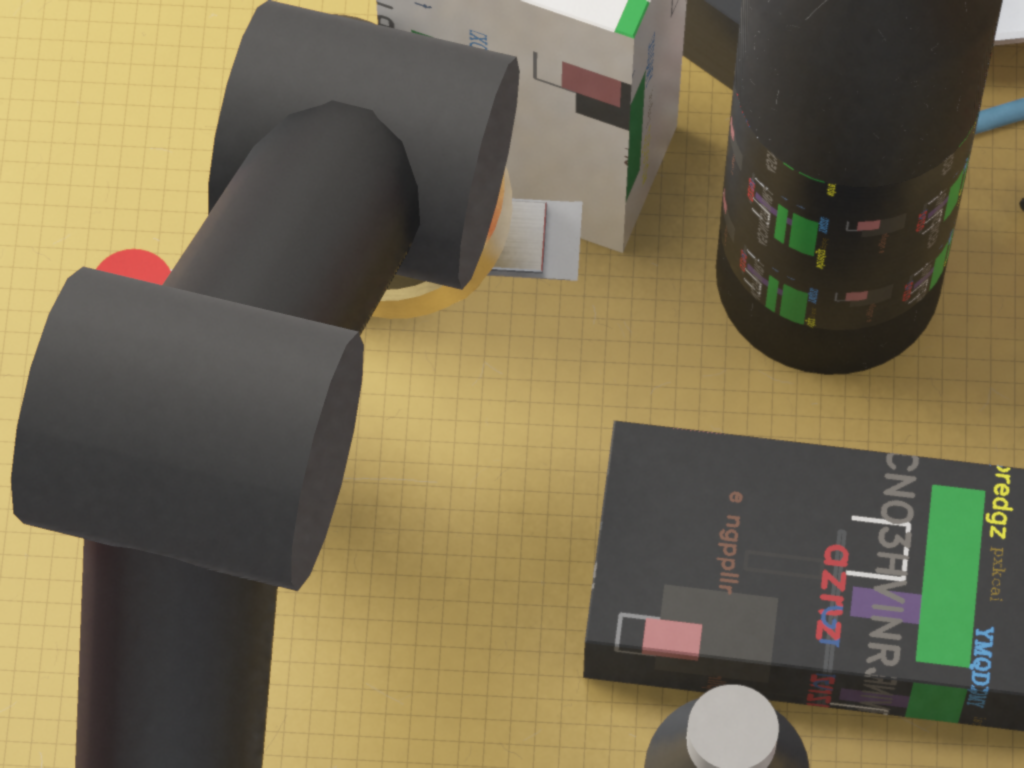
What's the depth to pixel [954, 564]?
1.51 m
Pixel [771, 171] is how far from pixel [265, 356]?
0.43 m
What's the camera's distance to pixel [653, 715]?
1.52 m
